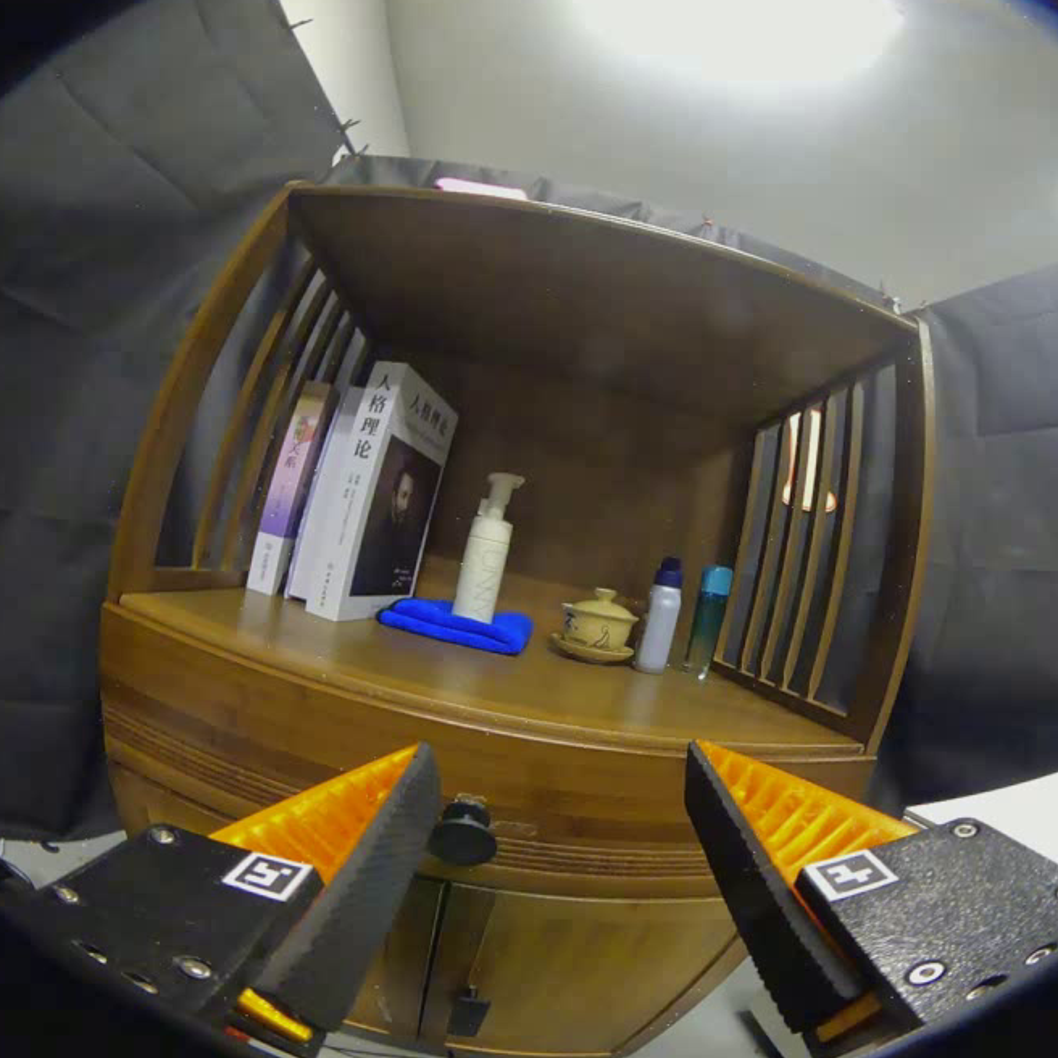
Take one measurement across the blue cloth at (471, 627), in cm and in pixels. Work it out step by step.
Physical size ≈ 14.3 cm
Opposite edges: (380, 613), (529, 637)
Apparent size = √((529 − 380)² + (637 − 613)²) = 151 px
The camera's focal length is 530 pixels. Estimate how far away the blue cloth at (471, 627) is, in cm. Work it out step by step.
Distance = focal length × physical size ÷ apparent size = 530 × 14.3 ÷ 151 = 50.2 cm
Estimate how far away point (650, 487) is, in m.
0.670
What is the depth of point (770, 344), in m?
0.458
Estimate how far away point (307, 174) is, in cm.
87.2
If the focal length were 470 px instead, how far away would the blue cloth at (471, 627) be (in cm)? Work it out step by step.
Distance = focal length × physical size ÷ apparent size = 470 × 14.3 ÷ 151 = 44.5 cm
